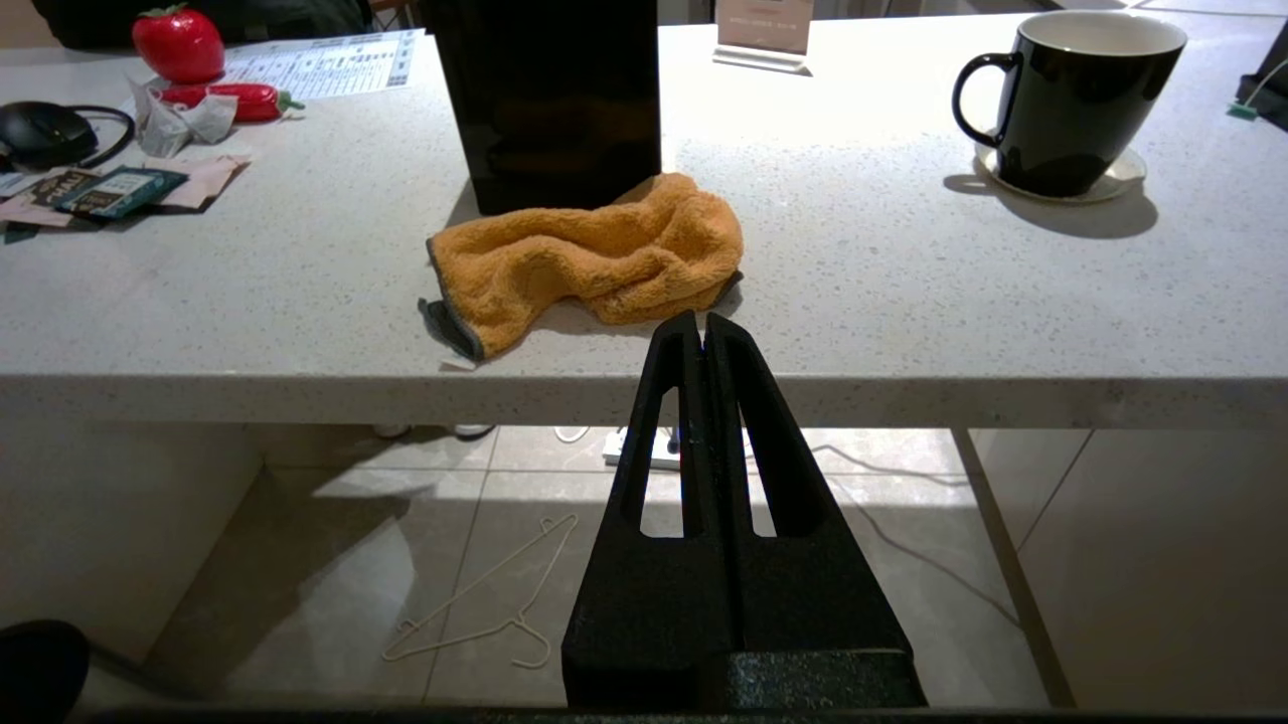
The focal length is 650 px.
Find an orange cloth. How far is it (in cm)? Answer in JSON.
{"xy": [641, 254], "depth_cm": 34.9}
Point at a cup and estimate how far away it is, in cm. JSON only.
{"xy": [1089, 61], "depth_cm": 37.7}
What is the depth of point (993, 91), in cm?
58.9
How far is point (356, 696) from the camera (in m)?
1.013
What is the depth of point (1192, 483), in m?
0.744
